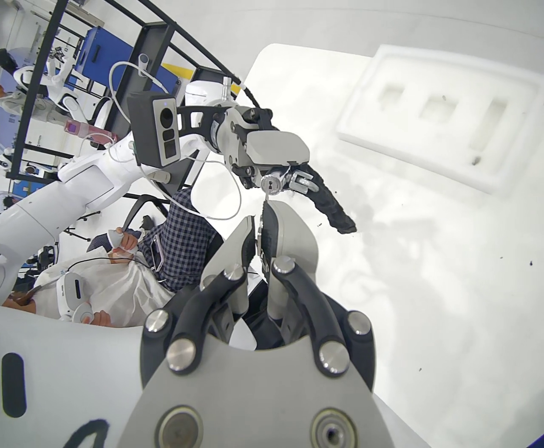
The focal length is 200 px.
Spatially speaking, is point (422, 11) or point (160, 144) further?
point (422, 11)

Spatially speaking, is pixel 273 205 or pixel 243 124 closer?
pixel 273 205

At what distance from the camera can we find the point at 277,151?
17.7cm

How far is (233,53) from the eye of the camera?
161.8 cm

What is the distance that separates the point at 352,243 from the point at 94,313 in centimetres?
76.8

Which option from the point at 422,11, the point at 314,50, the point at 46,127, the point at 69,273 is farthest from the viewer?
the point at 46,127

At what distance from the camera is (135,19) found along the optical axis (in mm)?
844

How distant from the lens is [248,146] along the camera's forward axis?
18.0 centimetres

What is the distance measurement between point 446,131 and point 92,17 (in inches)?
224.41

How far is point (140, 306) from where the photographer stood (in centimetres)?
76.5

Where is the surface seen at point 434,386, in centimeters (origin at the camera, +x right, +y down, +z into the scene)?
(31.1, 30.9, 32.9)

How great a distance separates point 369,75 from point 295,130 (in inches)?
8.12

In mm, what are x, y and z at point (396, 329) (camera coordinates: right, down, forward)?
(257, 220, 377)

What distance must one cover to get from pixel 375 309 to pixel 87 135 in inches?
47.02

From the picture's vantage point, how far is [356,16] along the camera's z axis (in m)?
1.057

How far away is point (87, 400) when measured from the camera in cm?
21.1

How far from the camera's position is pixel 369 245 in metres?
0.422
